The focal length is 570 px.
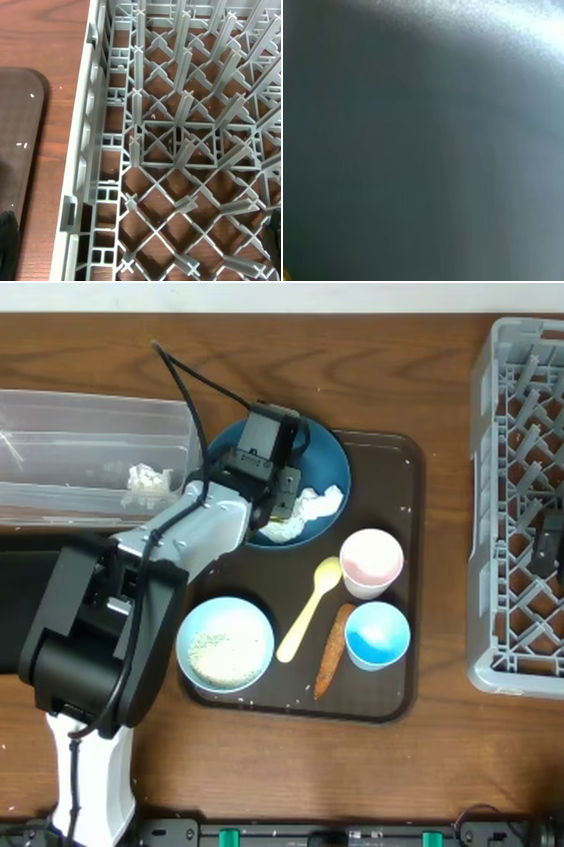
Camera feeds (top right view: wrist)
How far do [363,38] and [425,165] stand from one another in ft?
0.090

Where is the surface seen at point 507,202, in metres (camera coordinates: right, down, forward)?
(0.015, 0.012, 0.116)

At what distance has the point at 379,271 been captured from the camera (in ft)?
0.365

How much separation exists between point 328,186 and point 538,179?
1.57 inches

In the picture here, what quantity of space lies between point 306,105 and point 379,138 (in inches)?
0.61

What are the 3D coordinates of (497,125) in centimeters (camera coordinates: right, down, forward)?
(1.3, -0.3, 11.5)

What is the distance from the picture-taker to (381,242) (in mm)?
112

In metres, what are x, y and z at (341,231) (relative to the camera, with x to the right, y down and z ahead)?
(-0.016, 0.018, 0.111)

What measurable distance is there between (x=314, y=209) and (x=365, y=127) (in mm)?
19

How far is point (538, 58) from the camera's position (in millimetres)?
110

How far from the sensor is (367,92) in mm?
109

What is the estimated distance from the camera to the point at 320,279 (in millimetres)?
109

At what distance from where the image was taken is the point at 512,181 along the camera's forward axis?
4.57 inches

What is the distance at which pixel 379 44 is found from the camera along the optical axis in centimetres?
10.6

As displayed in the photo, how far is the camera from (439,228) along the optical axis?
11.4cm

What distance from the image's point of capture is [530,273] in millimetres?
116
